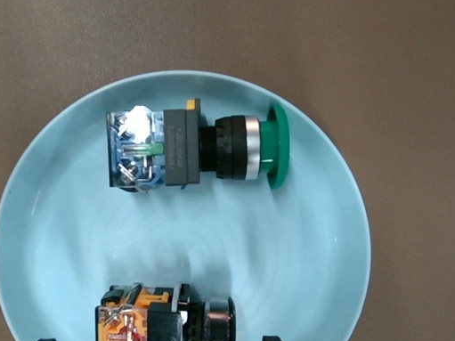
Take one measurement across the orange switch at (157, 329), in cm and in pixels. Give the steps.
Physical size: about 6.7 cm
Opposite edges: (96, 329), (234, 329)
Apparent size = 234 - 96 = 138 px
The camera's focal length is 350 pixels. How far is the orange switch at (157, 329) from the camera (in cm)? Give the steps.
Depth = focal length * physical size / apparent size = 350 * 6.7 / 138 = 17.0 cm
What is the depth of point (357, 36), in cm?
17.1
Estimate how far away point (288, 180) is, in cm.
17.8
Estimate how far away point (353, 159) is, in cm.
18.1
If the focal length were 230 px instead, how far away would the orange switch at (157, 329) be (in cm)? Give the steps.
Depth = focal length * physical size / apparent size = 230 * 6.7 / 138 = 11.2 cm
